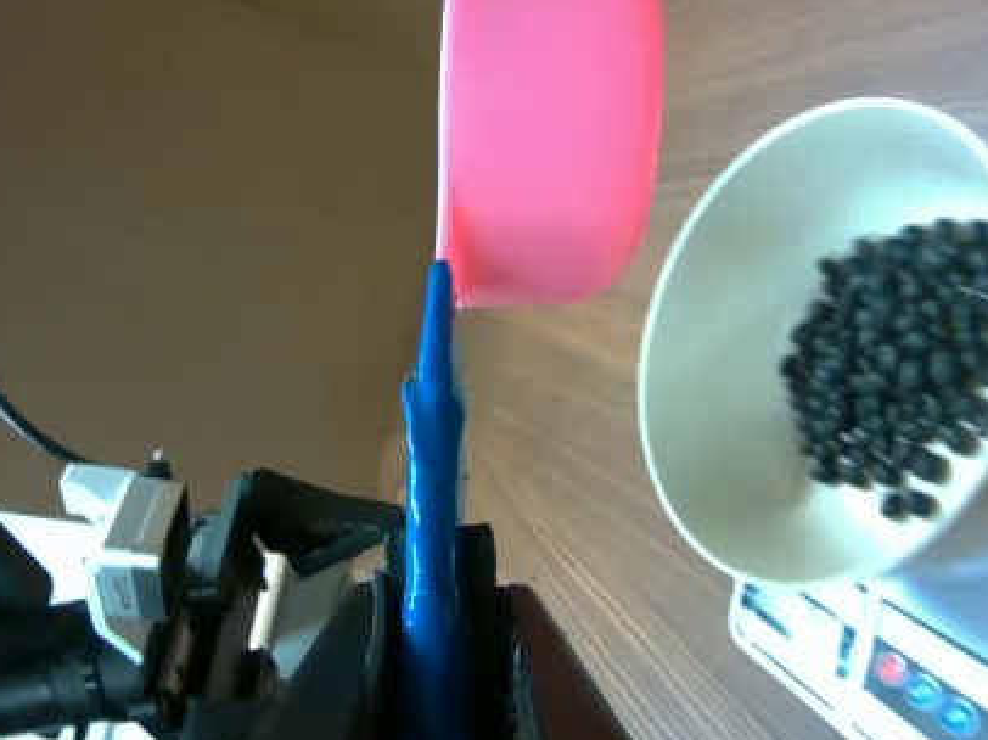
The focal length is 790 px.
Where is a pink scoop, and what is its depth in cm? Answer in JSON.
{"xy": [548, 79], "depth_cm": 12.3}
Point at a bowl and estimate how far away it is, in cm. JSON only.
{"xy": [869, 166], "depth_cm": 29.0}
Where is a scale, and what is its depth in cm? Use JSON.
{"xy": [960, 663], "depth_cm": 27.2}
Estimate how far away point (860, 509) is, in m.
0.298
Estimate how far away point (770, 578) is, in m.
0.259
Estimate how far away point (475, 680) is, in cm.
7.9
